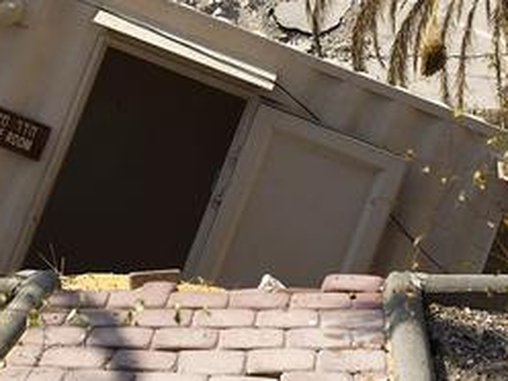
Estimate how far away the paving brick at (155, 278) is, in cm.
665.8
